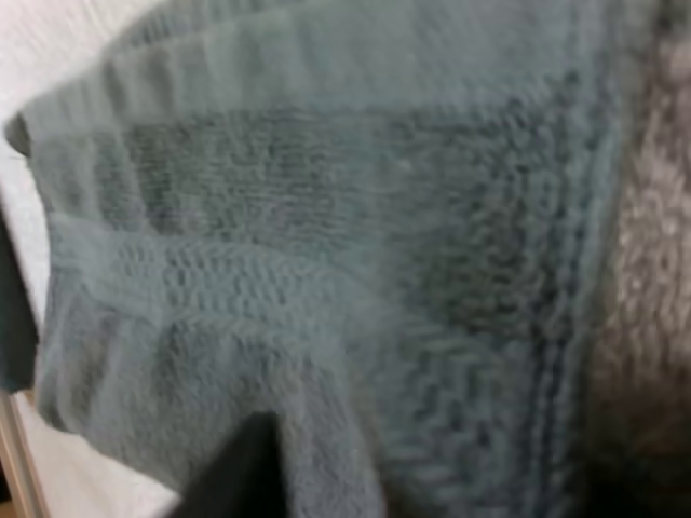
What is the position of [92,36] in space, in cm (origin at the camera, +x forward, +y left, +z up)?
(19.5, 7.7, 6.8)

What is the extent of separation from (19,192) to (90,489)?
21.2 centimetres

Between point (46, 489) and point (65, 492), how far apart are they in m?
0.08

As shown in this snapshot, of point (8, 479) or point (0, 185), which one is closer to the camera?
point (0, 185)

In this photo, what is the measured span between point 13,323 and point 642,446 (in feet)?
1.25

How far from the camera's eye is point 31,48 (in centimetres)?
24.6

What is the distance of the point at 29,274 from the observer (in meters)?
0.36

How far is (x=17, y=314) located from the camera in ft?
1.30

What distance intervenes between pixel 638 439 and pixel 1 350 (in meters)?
0.38

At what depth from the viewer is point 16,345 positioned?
0.40 metres

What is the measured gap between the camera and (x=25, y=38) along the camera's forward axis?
0.25 metres

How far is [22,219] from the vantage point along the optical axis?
335mm

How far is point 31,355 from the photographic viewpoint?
0.40m

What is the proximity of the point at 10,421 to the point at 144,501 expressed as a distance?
1.025 feet

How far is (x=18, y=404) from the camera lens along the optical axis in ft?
1.76

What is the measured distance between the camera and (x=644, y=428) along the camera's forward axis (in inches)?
4.08

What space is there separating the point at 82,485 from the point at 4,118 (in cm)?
26.3

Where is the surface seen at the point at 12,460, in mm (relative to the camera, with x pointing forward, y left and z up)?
(574, 295, -166)

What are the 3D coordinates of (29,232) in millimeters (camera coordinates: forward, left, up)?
(332, 162, 18)
